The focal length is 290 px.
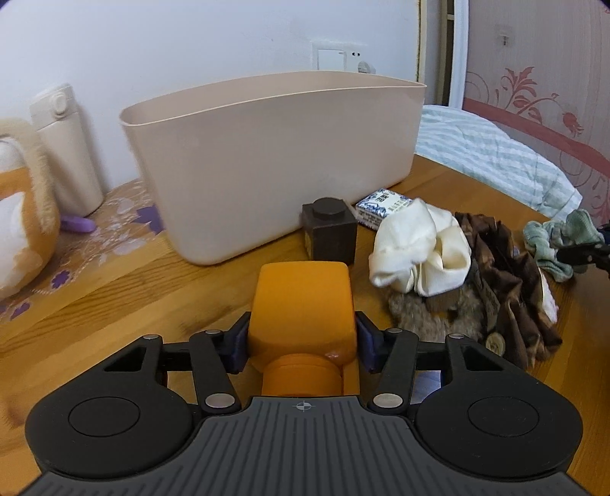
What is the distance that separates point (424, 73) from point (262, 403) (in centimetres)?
86.9

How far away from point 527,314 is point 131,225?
34.7 cm

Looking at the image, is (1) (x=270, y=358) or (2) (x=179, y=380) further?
(2) (x=179, y=380)

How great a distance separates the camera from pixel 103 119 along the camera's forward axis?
0.297 metres

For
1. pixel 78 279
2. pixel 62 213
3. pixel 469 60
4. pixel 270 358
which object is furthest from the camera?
pixel 469 60

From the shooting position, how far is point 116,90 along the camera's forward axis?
28.8 cm

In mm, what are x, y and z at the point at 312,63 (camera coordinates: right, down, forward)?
(16, -358, 460)

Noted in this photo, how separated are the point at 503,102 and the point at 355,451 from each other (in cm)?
81.0

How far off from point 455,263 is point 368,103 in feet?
0.458

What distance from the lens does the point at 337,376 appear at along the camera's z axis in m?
0.102

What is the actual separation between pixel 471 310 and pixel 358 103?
0.163 meters

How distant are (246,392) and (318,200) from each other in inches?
5.29

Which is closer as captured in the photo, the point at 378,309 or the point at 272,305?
the point at 272,305

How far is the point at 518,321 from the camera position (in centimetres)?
11.6

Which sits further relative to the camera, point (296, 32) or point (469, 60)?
point (469, 60)

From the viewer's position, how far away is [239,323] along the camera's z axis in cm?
12.0

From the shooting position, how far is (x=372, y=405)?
0.060m

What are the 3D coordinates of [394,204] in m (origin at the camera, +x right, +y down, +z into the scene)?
(0.078, -0.040, 0.236)

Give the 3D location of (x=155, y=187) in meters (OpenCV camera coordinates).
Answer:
(-0.094, -0.040, 0.160)

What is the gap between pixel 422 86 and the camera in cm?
23.7

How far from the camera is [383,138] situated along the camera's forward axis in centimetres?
23.4

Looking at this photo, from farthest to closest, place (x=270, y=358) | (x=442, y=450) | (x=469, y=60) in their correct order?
1. (x=469, y=60)
2. (x=270, y=358)
3. (x=442, y=450)

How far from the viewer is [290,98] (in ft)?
0.509
